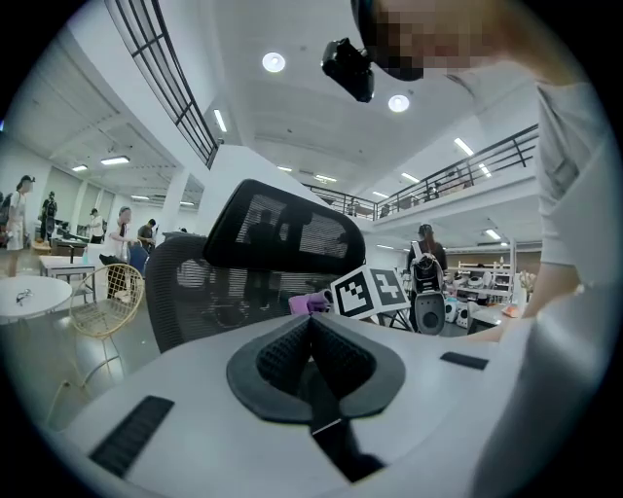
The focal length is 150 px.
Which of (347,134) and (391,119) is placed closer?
(391,119)

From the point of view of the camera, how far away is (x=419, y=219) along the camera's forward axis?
133.55 inches

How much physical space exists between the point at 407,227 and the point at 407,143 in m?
3.074

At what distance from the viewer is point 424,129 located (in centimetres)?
313.8

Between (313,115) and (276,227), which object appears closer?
(276,227)

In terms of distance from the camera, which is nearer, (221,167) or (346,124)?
(221,167)

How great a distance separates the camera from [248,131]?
4549 mm

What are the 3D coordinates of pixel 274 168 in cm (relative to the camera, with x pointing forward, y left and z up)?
(329.6, 82.4, 184.9)

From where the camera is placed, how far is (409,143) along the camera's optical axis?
13.012 feet

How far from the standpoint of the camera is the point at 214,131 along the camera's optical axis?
4.299m

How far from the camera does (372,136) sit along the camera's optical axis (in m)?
4.414

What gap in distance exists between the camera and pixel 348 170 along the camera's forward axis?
665.4 cm

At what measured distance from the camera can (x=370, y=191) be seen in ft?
24.859

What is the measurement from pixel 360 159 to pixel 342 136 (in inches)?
54.31

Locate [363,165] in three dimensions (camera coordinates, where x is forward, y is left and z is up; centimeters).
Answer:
(603.8, -250.8, 362.0)

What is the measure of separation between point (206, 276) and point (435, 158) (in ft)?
23.158

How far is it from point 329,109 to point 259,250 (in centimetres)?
572.5

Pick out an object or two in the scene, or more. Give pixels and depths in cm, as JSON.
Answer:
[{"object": "cloth", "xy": [310, 303], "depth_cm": 29.3}, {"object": "headrest", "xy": [283, 229], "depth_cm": 28.0}]
